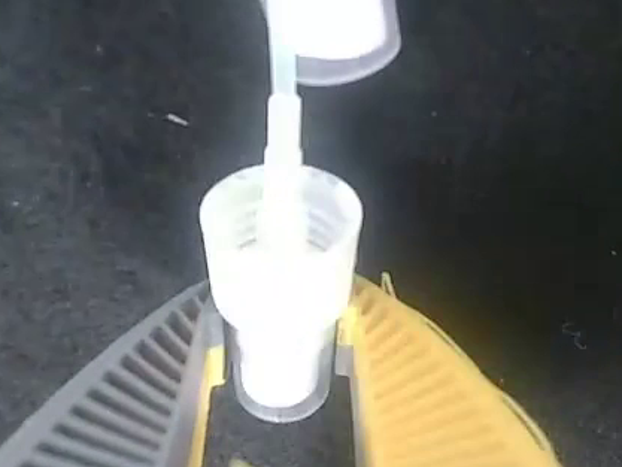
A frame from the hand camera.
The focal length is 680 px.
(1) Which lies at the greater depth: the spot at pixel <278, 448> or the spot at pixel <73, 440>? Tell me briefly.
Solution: The spot at pixel <278, 448> is deeper.
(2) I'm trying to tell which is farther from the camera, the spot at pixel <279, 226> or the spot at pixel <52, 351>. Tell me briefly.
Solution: The spot at pixel <52, 351>.
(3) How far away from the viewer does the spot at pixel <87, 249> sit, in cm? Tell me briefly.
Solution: 13.9cm.
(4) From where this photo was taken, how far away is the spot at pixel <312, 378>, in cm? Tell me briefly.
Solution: It's roughly 12.6cm from the lens.
